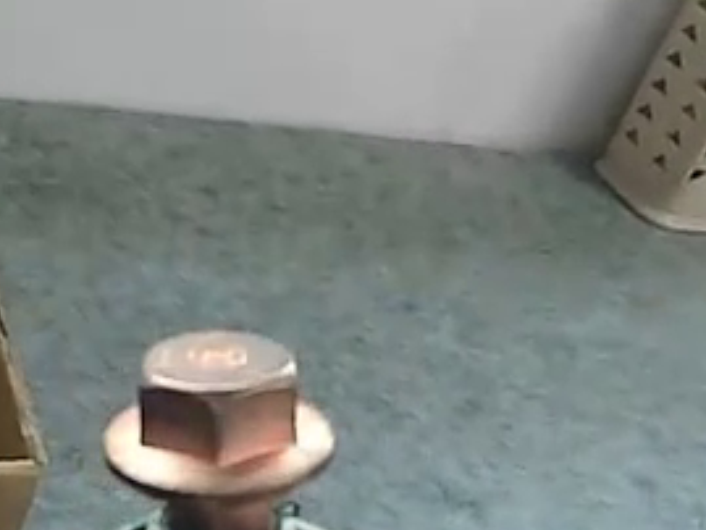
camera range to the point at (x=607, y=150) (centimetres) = 70.3
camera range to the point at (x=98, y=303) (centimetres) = 42.2
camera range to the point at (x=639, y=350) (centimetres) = 54.3
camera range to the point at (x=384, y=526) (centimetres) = 38.0
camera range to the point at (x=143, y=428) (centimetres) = 9.7
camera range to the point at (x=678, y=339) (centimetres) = 56.4
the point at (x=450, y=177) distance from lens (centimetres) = 62.6
